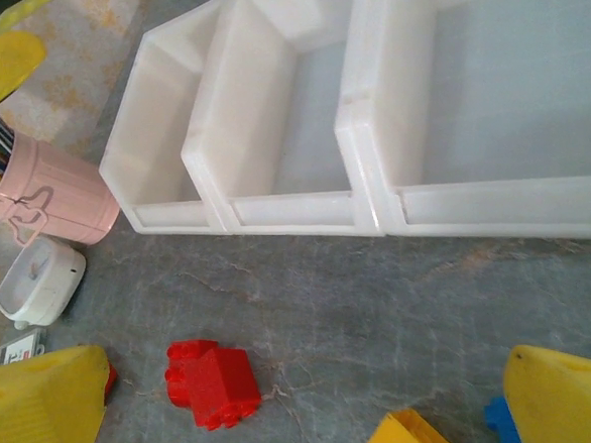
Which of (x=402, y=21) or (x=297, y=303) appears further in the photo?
(x=297, y=303)

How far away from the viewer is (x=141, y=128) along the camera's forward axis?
356 mm

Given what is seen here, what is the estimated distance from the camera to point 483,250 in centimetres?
21.2

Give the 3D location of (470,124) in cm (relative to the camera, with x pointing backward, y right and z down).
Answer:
(-23.5, 10.6, -5.9)

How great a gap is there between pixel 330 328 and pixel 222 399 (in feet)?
0.262

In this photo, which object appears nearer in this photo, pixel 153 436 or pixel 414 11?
pixel 414 11

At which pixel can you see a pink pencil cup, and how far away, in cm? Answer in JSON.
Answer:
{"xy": [49, 194], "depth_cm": 39.4}

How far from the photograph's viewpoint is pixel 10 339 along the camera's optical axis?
518 millimetres

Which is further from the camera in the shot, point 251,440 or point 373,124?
point 251,440

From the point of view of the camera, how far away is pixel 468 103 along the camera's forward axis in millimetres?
239

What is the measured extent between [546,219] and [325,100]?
7.57 inches

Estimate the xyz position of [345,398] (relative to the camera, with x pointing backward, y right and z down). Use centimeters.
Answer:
(-23.3, 3.0, 10.5)

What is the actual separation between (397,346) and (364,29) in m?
0.174

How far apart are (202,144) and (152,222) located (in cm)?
11.4

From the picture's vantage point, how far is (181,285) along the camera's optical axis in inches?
13.81

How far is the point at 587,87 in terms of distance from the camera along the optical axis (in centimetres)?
20.3

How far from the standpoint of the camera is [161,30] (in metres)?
0.349

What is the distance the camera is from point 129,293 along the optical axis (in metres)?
0.392
